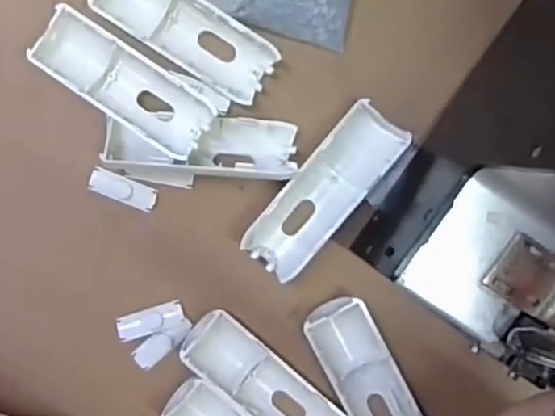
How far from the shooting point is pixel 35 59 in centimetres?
29.6

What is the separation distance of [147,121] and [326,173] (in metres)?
0.095

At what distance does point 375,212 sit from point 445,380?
98 millimetres

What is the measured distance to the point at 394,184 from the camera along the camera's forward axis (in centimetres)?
32.7

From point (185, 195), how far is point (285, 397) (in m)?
0.120

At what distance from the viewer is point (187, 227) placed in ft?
1.064

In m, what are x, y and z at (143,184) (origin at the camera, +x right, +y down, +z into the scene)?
(-0.070, -0.012, 0.318)

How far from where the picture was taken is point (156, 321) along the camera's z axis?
32.1 centimetres

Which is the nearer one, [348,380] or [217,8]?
[217,8]

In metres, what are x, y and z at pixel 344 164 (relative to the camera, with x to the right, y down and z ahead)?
(0.033, -0.022, 0.324)

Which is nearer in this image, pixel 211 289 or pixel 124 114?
pixel 124 114

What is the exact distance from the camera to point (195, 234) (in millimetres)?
325

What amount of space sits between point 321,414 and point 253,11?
0.212m

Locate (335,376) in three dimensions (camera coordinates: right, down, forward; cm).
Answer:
(2.8, 8.5, 32.2)

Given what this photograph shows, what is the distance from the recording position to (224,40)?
317mm

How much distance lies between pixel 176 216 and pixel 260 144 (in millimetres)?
58

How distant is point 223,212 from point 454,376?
14.9 cm

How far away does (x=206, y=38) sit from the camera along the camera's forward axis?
12.46 inches

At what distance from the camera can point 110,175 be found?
0.315m

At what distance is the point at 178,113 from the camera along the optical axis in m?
0.306
